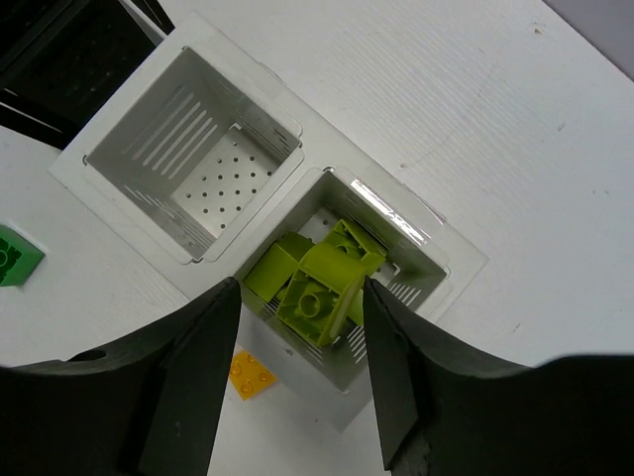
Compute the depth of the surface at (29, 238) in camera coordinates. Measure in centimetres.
31.6 cm.
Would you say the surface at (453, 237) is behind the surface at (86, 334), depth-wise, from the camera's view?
Nope.
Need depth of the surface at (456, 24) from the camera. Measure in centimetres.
31.6 cm.
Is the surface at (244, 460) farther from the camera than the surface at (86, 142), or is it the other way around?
The surface at (244, 460).
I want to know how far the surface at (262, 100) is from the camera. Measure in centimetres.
18.4 cm.
